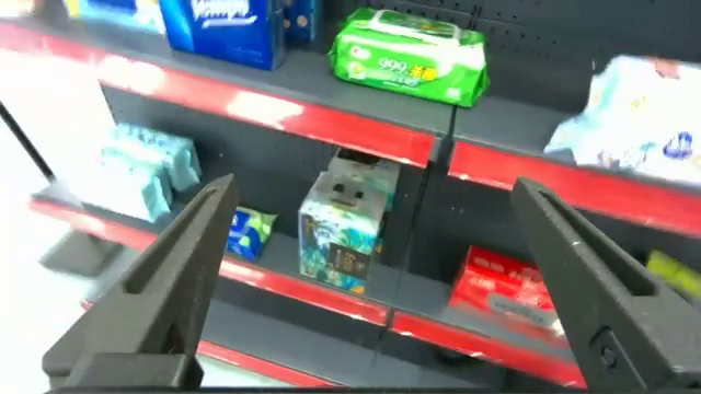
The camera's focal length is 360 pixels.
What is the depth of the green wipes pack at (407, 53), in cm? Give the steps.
Real size ≈ 18.0 cm
Edge pixels: (336, 38), (485, 71)
Size in the image = √((485 - 336)² + (71 - 38)²) = 153 px
Distance from the camera = focal length · real size / size in the image = 360 · 18.0 / 153 = 42.4 cm
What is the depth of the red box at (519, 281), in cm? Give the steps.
Real size ≈ 10.7 cm
Edge pixels: (506, 317), (527, 262)
Size in the image = √((527 - 506)² + (317 - 262)²) = 59 px
Distance from the camera = focal length · real size / size in the image = 360 · 10.7 / 59 = 65.3 cm
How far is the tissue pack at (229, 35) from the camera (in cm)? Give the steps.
Real size ≈ 14.4 cm
Edge pixels: (168, 35), (283, 35)
Size in the image = 283 - 168 = 115 px
Distance from the camera = focal length · real size / size in the image = 360 · 14.4 / 115 = 45.1 cm
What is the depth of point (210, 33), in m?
0.435
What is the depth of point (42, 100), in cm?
89.9
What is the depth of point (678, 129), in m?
0.341
